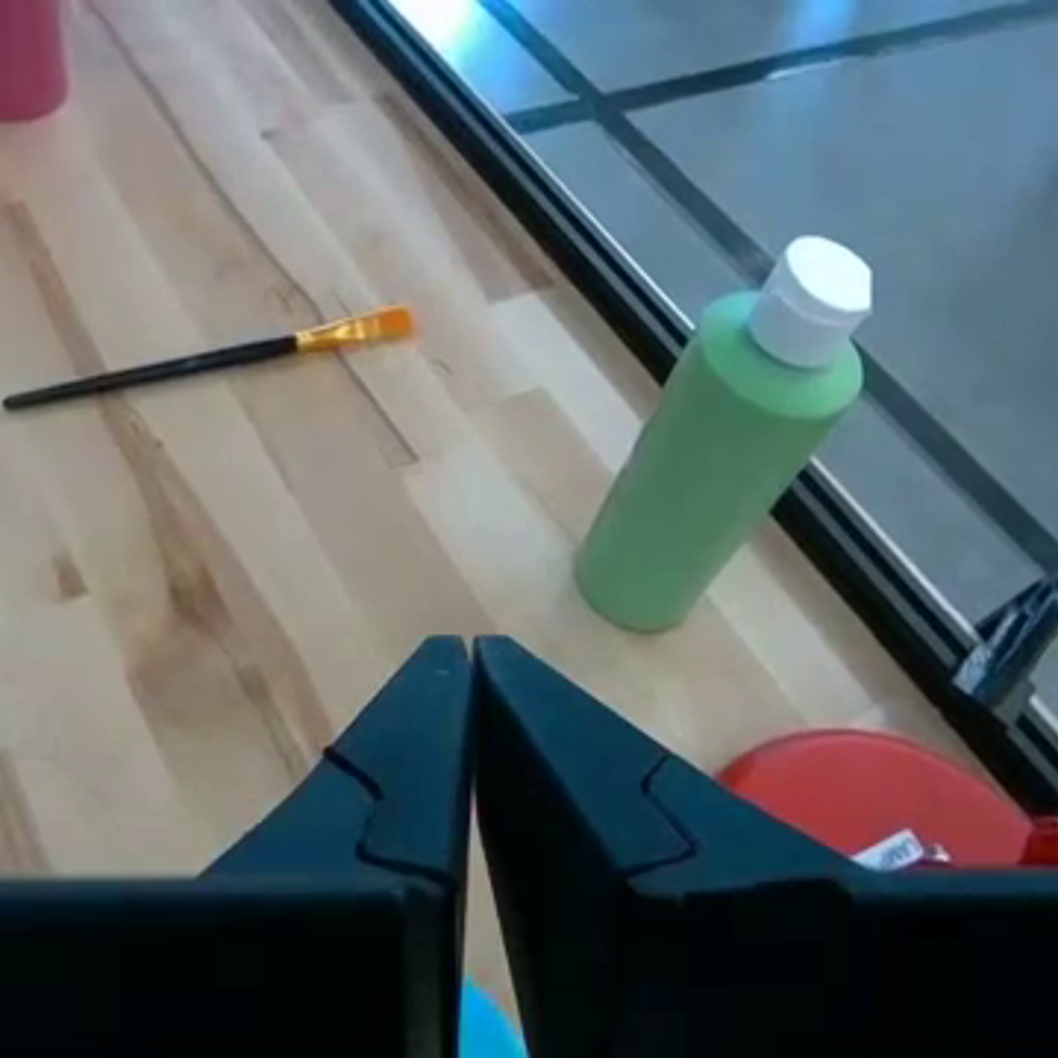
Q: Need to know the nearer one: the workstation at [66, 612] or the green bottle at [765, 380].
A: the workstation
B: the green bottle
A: B
